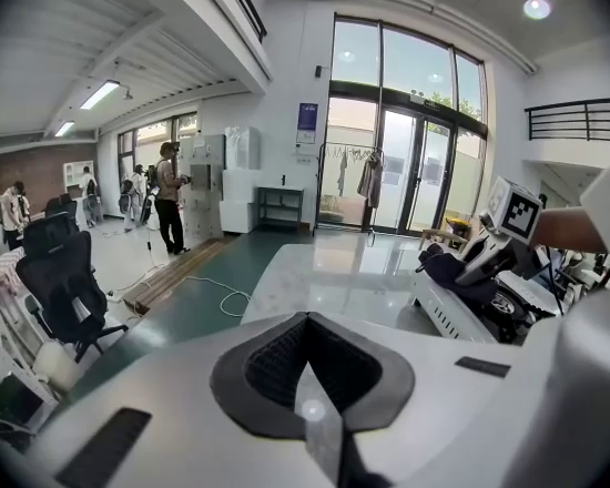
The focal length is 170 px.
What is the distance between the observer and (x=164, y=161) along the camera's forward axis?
5.619 feet

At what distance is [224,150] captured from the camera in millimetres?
2184

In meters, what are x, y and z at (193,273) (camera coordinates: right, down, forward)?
(-1.127, 0.312, 1.516)

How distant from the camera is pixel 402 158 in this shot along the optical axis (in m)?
2.536

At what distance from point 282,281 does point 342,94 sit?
10.550ft

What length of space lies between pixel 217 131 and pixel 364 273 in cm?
326.6

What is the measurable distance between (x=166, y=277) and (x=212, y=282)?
0.555 m

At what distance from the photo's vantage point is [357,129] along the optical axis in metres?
2.434

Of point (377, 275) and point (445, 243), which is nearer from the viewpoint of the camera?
point (377, 275)

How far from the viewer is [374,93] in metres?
2.101

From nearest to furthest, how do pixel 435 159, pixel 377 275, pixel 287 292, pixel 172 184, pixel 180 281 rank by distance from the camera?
pixel 287 292
pixel 377 275
pixel 180 281
pixel 172 184
pixel 435 159

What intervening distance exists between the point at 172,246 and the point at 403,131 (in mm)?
4299

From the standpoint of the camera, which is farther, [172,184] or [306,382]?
[172,184]

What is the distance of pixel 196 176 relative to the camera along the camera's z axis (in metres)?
2.308

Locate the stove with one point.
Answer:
(456, 313)

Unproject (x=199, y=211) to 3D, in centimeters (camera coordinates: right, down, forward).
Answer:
(-179.9, -53.7, 253.1)

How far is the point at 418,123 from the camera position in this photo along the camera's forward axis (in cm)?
222.7

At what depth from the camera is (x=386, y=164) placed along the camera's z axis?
2.619m
